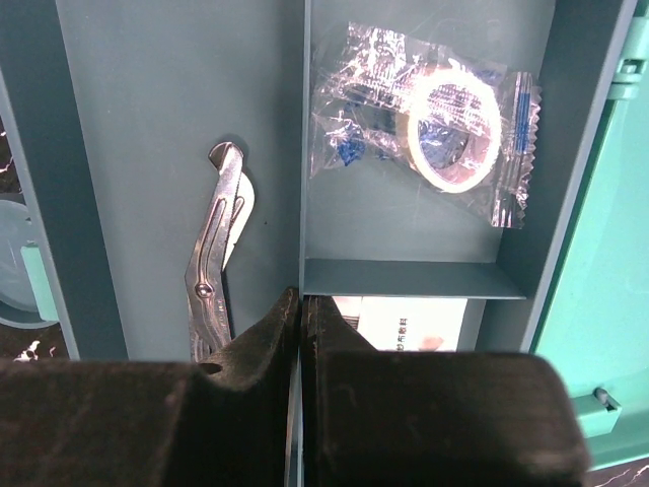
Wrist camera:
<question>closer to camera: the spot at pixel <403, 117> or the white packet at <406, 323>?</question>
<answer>spot at pixel <403, 117></answer>
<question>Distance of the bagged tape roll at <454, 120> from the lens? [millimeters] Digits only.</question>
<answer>112</answer>
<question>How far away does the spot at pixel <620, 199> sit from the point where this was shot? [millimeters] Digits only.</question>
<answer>150</answer>
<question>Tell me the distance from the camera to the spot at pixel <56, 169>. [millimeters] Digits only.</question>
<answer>116</answer>
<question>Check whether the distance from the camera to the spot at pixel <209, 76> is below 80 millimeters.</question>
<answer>nope</answer>
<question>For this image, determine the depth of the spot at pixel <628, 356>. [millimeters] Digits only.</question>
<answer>198</answer>
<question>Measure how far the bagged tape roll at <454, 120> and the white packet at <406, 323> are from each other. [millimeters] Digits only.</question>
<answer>75</answer>
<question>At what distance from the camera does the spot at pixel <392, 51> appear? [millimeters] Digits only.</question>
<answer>105</answer>
